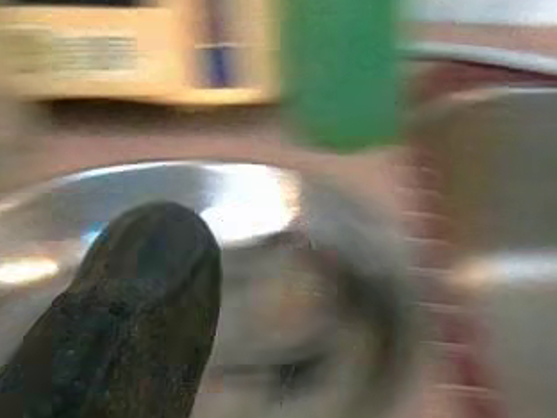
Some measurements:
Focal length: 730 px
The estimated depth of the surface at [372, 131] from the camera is 34.3 centimeters.
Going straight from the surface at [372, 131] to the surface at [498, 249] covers 18.7 centimeters.
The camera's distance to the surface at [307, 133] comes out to 34.4 centimeters.
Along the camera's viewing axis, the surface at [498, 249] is 48.2 centimeters out.
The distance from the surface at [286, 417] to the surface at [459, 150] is 26.7 centimeters.
